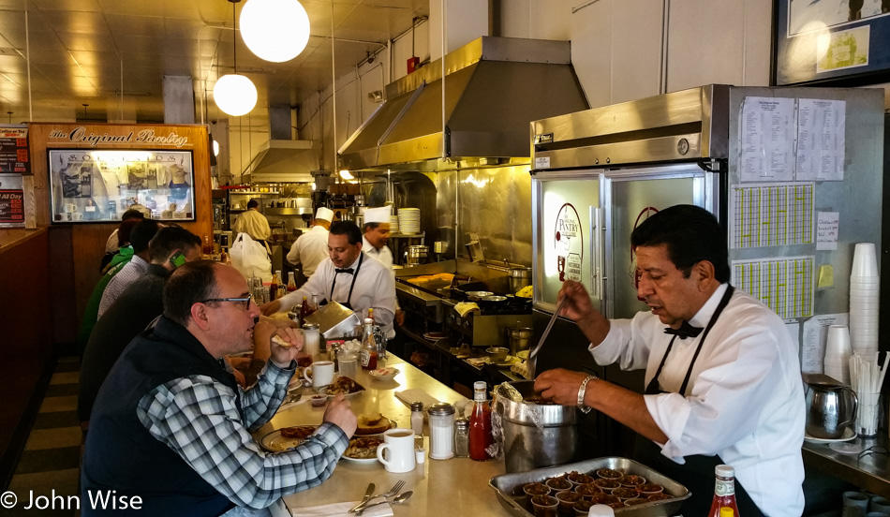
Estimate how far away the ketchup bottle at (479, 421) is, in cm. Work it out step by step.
Endpoints: (481, 381), (480, 461)
Physical span ≈ 27.8 cm
Apparent span = √((481 - 480)² + (461 - 381)²) = 80 px
Focal length ≈ 700 px
Distance from the camera = focal length × physical span / apparent span = 700 × 27.8 / 80 = 243.2 cm
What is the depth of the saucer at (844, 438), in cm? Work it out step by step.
Endpoints: (805, 440), (855, 432)
Physical span ≈ 19.7 cm
Apparent span = √((855 - 805)² + (440 - 432)²) = 51 px
Distance from the camera = focal length × physical span / apparent span = 700 × 19.7 / 51 = 270.4 cm
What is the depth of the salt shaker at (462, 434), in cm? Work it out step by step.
Endpoints: (461, 415), (461, 457)
Physical span ≈ 14.6 cm
Apparent span = 457 - 415 = 42 px
Distance from the camera = focal length × physical span / apparent span = 700 × 14.6 / 42 = 243.3 cm
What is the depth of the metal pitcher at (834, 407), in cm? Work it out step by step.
Endpoints: (830, 384), (830, 439)
Physical span ≈ 21.1 cm
Apparent span = 439 - 384 = 55 px
Distance from the camera = focal length × physical span / apparent span = 700 × 21.1 / 55 = 268.5 cm
